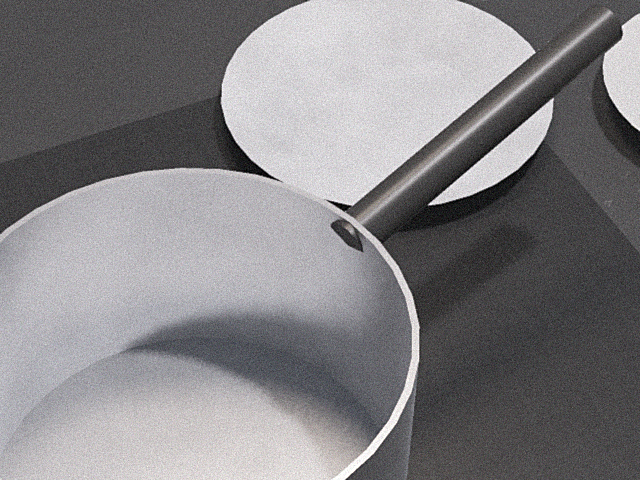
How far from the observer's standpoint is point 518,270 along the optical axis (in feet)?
2.887

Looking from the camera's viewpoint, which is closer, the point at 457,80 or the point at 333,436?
the point at 333,436

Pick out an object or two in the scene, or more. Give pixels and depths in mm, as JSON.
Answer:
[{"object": "plate", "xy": [370, 92], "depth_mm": 972}]

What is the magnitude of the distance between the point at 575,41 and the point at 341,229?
0.147 meters

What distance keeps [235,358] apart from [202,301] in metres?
0.034

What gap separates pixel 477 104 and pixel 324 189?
14.6 centimetres

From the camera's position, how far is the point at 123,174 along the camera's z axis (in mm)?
931

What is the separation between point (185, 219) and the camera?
786 millimetres

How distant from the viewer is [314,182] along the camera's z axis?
35.63 inches

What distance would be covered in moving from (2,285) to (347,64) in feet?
1.023

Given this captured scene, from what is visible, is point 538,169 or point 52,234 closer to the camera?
point 52,234

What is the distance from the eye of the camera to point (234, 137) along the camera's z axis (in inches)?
36.46

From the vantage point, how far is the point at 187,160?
36.95 inches

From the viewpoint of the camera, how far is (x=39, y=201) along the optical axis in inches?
36.08

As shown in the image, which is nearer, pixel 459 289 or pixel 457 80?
pixel 459 289

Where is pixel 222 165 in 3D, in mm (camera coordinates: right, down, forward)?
(-54, -41, 936)

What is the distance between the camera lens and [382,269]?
734 mm

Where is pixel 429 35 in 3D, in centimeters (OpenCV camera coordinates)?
(6.5, -12.1, 99.9)
